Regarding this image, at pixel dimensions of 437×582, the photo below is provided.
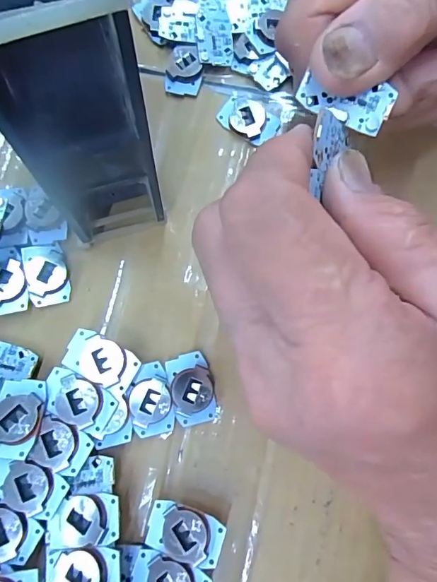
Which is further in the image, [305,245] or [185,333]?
[185,333]

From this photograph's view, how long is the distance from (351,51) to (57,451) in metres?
0.173

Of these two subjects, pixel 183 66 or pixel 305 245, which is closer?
pixel 305 245

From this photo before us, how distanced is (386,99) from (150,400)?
0.142m

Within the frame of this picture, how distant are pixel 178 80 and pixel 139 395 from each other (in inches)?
6.05

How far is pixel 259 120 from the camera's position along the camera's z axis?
203 millimetres

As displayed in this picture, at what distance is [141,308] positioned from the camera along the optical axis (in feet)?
0.633

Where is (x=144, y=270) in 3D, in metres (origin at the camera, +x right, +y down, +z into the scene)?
(-0.035, -0.010, 0.196)

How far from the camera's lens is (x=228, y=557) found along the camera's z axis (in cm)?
16.9

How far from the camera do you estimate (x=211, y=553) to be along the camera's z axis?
0.514 feet

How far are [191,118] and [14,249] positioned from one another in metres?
0.107

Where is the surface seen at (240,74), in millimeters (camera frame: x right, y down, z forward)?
(11, -110, 213)

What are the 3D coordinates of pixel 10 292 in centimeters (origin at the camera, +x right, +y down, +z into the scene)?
(-9.2, 0.1, 18.4)

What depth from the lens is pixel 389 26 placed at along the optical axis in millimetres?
124

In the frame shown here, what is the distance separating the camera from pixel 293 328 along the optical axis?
9.0cm

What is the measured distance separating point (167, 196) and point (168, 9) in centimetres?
9.7

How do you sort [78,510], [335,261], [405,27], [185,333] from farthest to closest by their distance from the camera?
[185,333] > [78,510] > [405,27] > [335,261]

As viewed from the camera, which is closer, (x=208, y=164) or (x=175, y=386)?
(x=175, y=386)

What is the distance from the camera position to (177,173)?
206 millimetres

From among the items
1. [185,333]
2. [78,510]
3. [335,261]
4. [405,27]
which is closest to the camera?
[335,261]

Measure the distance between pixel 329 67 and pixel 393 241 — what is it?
57mm

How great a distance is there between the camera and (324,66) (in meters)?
0.125

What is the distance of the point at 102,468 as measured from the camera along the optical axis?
16.8 cm
